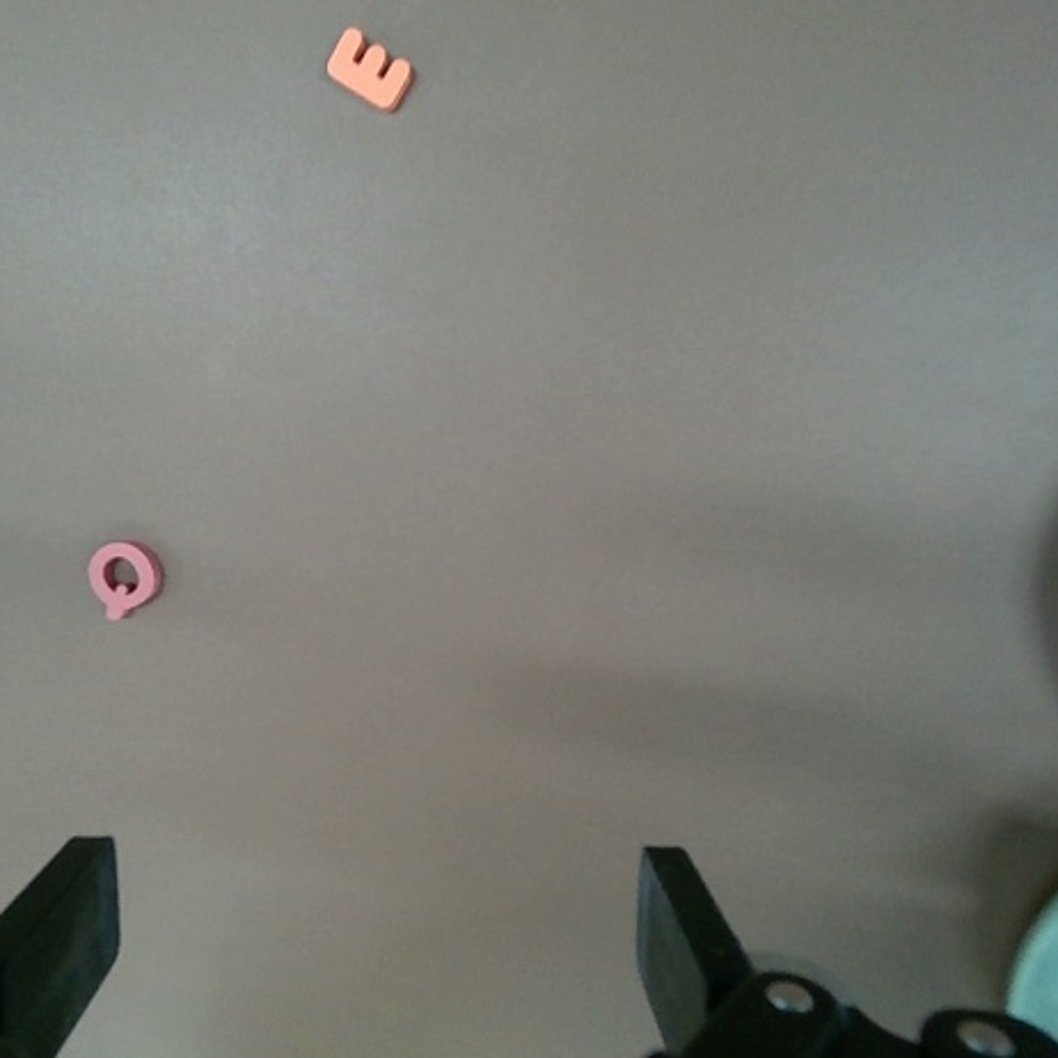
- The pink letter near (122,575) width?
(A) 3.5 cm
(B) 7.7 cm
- (A)
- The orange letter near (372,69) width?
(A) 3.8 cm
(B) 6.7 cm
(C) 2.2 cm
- (C)
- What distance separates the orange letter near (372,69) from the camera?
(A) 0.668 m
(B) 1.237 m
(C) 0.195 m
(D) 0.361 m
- (D)
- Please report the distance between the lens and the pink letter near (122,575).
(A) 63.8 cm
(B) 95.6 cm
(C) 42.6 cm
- (C)
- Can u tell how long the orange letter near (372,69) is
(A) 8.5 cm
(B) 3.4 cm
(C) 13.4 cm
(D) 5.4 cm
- (B)
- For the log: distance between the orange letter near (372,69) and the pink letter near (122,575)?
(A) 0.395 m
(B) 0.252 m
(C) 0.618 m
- (B)
